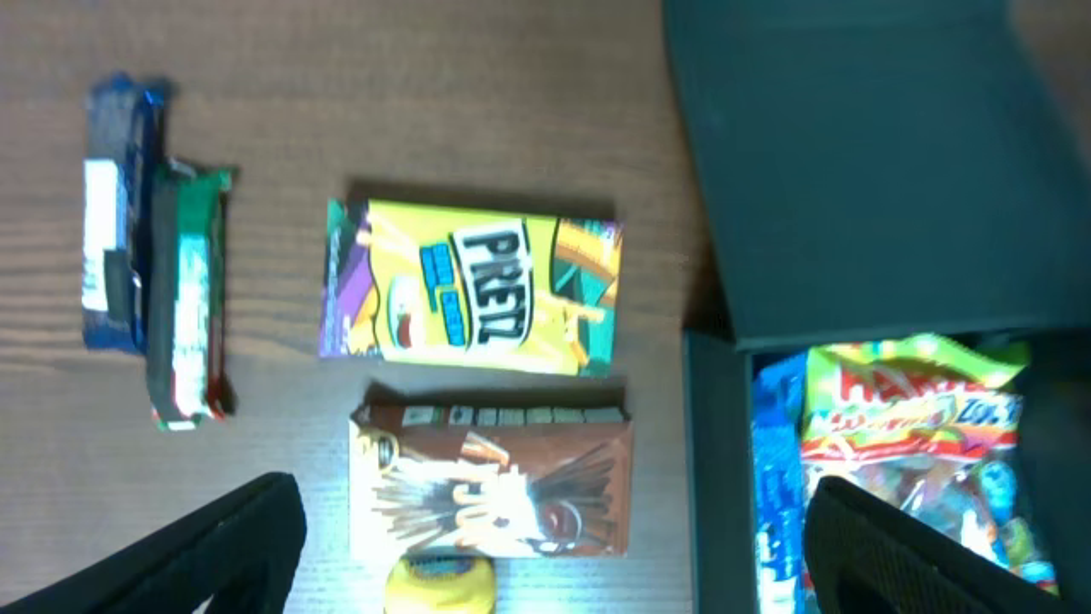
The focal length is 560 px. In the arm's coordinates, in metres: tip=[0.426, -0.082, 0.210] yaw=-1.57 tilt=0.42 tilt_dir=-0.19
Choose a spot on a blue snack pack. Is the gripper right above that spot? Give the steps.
Blue snack pack: at (126, 103)
Going straight down, the gripper lands at: (517, 358)
Error right in the picture: about -0.193 m
Error up in the picture: about 0.125 m
Picture right, in the arm's axes = (cos(yaw), sin(yaw)) = (cos(-1.57), sin(-1.57)) = (0.001, -1.000)
Picture up, in the arm's axes = (-sin(yaw), cos(yaw)) = (1.000, 0.001)
Move = error right * picture right + error up * picture up = -0.193 * (0.001, -1.000) + 0.125 * (1.000, 0.001) = (0.125, 0.193) m
New position = tip + move = (0.426, -0.082) + (0.125, 0.193) = (0.551, 0.111) m
Distance to move = sqrt(0.125^2 + 0.193^2) = 0.230 m
Lined up (within 0.02 m)? 0.230 >= 0.02, so no
